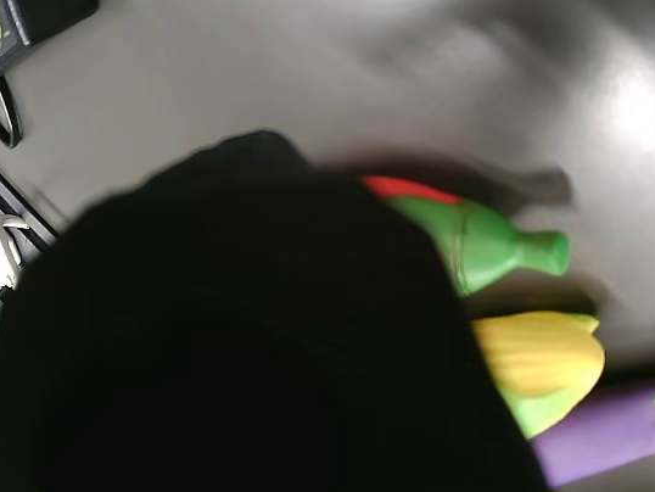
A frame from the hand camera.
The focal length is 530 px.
In this picture, how far from the camera is pixel (x=315, y=32) (cm)?
15.5 centimeters
For this image, determine the depth of pixel (x=592, y=364). (Unit: cm)
14.0 centimeters
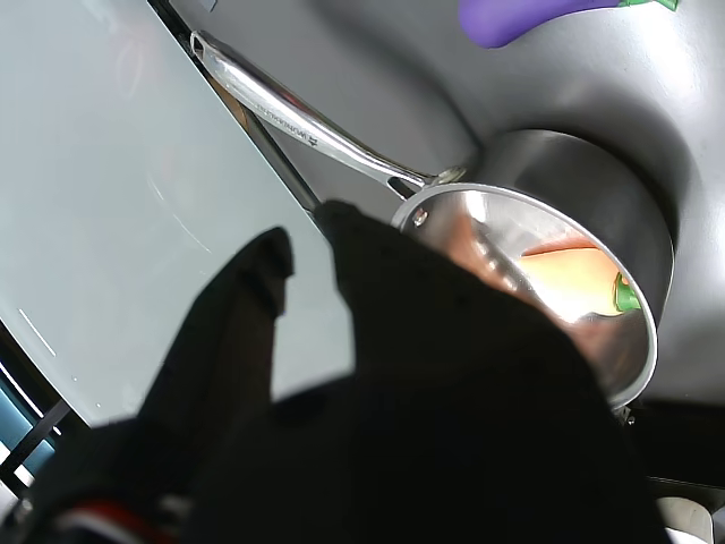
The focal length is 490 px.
In this picture, how far from the camera is pixel (x=134, y=270) (cm)?
53.8 centimeters
For this image, determine the depth of pixel (x=62, y=268). (Unit: cm)
50.1 centimeters
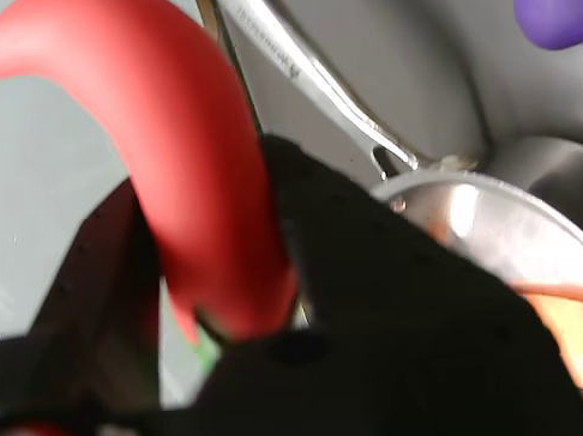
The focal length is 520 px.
In this picture, how far from the camera is pixel (x=380, y=149) (cm)?
25.8 centimeters
For this image, determine the depth of pixel (x=546, y=247). (Unit: cm)
29.7 centimeters
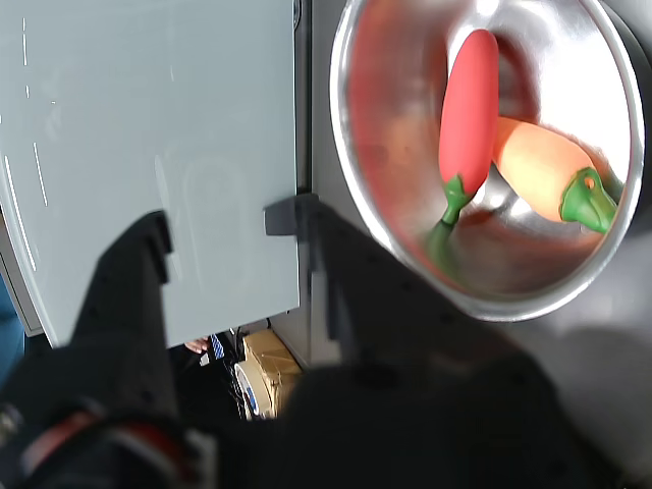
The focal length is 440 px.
In this picture, how far from the camera is pixel (x=61, y=221) (cm)?
43.3 centimeters
For this image, determine the depth of pixel (x=465, y=174). (Unit: cm)
26.2 centimeters
